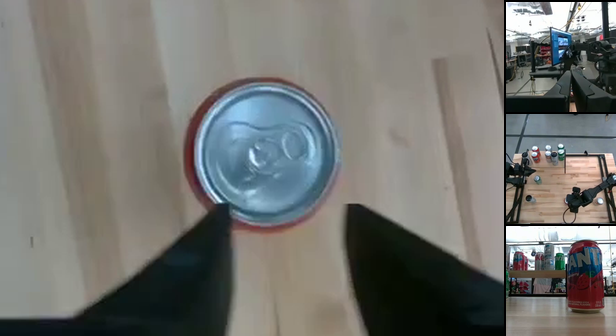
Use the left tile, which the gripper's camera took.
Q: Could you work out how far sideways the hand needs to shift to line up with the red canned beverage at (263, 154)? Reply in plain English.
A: Taken left-right from the claw, the red canned beverage at (263, 154) is located 0.9 centimetres left.
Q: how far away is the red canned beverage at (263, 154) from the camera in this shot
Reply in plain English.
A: The red canned beverage at (263, 154) lies at roughly 16.8 centimetres from the camera.
